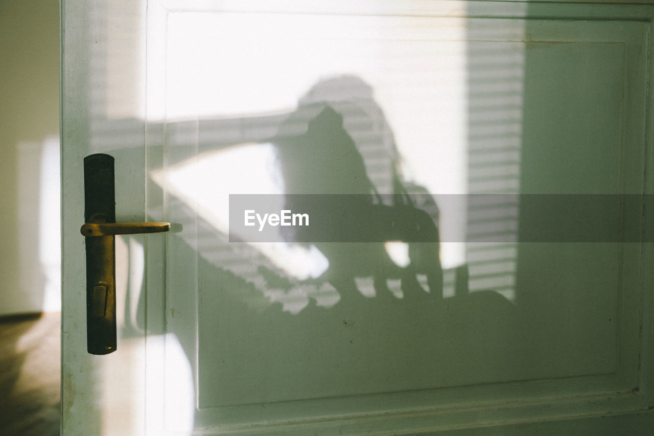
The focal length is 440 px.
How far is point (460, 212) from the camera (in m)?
0.609
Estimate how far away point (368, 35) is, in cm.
57.9
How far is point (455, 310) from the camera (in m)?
0.618
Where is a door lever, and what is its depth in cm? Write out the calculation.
Pixel: (103, 250)
Edge pixels: (103, 352), (105, 156)
Span in the image = √((105 − 103)² + (352 − 156)²) = 196 px
Physical span ≈ 23.5 cm
Distance from the camera = focal length × physical span ÷ span in the image = 440 × 23.5 ÷ 196 = 52.8 cm
